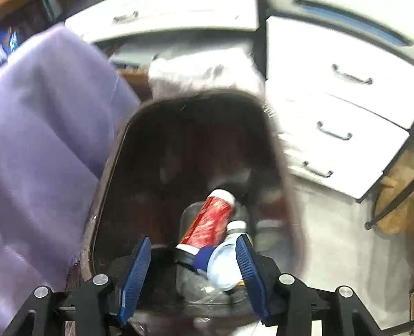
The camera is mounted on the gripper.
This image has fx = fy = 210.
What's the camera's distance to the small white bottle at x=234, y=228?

419 mm

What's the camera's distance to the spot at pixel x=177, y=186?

448 mm

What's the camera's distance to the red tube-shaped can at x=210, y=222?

415 mm

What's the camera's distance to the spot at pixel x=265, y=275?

79 mm

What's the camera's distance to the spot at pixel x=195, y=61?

533 mm

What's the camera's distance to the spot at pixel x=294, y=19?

346 mm

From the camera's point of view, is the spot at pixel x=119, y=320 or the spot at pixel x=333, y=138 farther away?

The spot at pixel x=333, y=138

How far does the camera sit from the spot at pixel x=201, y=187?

478 mm

